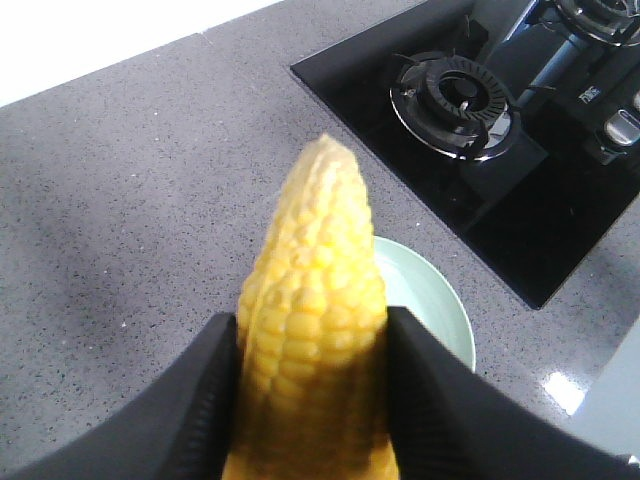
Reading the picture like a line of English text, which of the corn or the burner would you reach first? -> the corn
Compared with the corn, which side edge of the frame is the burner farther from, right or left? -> left
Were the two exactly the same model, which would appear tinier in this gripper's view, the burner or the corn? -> the burner
